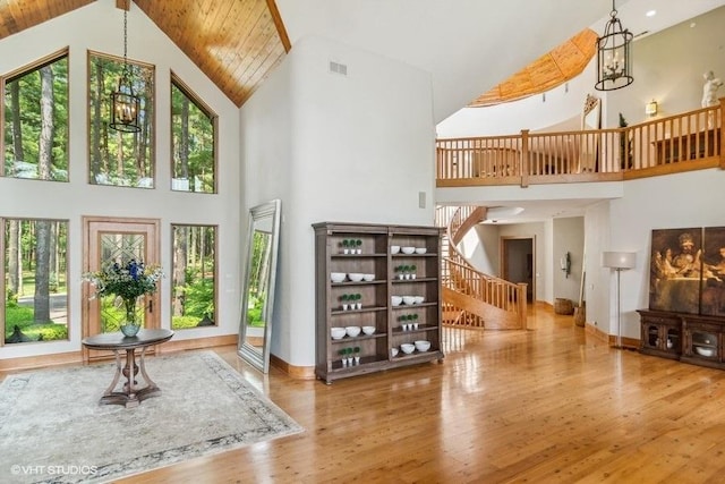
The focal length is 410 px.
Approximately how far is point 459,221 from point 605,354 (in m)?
5.13

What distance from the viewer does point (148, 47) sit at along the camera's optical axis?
662 centimetres

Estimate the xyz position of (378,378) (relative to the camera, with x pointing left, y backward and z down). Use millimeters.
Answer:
(-204, -5031, 1685)

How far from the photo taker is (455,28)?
5457 millimetres

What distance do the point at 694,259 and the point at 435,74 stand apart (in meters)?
4.75

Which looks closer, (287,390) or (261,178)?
(287,390)

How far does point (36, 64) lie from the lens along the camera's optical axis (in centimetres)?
583

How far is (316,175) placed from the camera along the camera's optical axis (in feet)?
16.8

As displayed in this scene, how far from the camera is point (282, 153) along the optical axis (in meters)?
5.45

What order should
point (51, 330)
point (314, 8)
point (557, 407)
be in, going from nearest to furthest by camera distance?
point (557, 407), point (314, 8), point (51, 330)

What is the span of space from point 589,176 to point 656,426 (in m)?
4.96

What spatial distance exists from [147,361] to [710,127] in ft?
32.7

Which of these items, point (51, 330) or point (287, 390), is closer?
point (287, 390)

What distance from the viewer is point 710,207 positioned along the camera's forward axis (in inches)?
237

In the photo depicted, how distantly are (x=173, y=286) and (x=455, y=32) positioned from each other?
5807 mm

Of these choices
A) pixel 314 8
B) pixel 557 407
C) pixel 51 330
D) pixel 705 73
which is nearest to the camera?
pixel 557 407

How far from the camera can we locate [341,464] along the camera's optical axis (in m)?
2.94

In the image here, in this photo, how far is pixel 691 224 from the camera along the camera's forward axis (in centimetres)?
619

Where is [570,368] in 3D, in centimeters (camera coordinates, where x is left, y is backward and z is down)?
(-278, -543, 170)

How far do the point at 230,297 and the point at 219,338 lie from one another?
714 millimetres

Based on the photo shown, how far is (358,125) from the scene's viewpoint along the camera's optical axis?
5438 millimetres

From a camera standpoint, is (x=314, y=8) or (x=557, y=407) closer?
(x=557, y=407)

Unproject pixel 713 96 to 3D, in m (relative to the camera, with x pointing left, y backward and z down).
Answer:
(-6.27, -7.25, -2.59)
